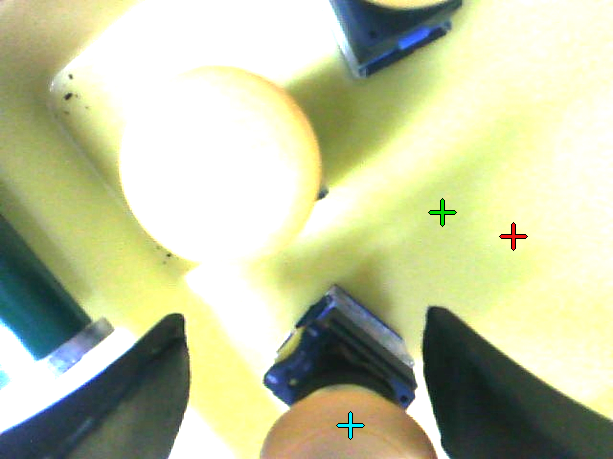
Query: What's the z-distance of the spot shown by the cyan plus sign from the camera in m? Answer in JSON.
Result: {"estimate_m": 0.093}
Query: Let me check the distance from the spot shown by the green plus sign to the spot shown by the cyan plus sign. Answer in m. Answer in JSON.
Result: {"estimate_m": 0.090}
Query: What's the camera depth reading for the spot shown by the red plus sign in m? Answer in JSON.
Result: {"estimate_m": 0.162}
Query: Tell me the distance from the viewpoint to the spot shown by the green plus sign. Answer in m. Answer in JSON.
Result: {"estimate_m": 0.162}
